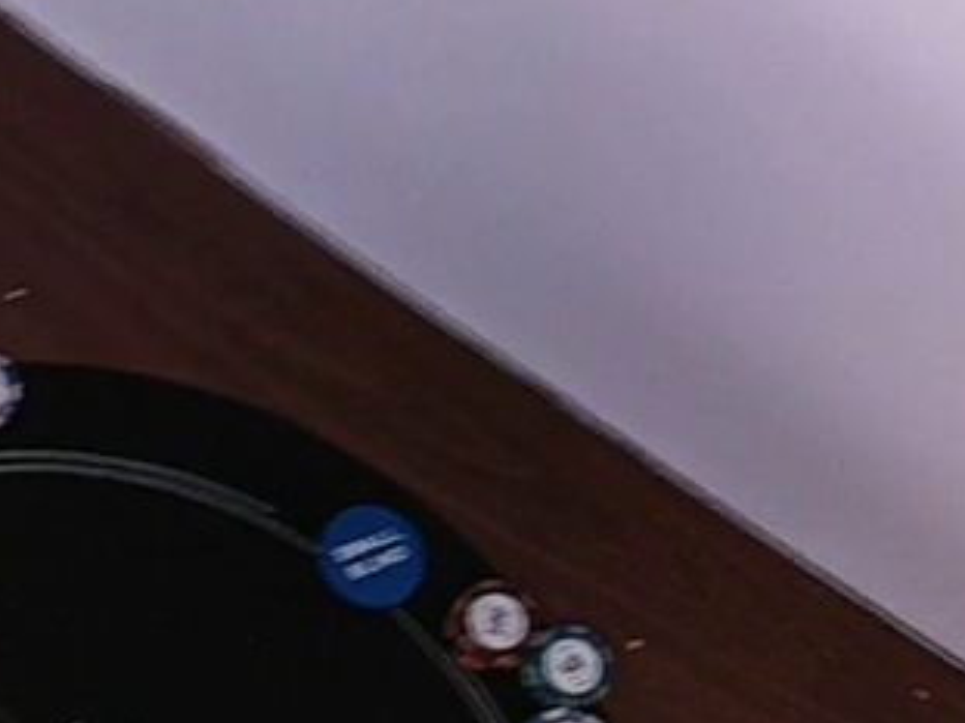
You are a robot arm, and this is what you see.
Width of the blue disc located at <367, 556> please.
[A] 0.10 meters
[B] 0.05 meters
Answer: [B]
